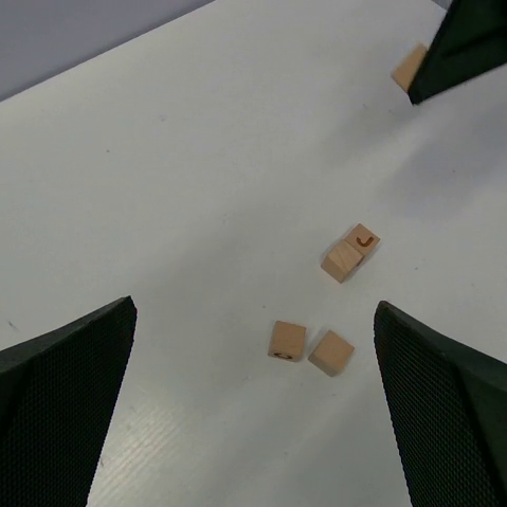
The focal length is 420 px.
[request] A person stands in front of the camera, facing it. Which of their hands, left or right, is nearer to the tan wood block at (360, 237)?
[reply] left
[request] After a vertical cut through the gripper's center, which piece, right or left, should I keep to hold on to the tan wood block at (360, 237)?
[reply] right
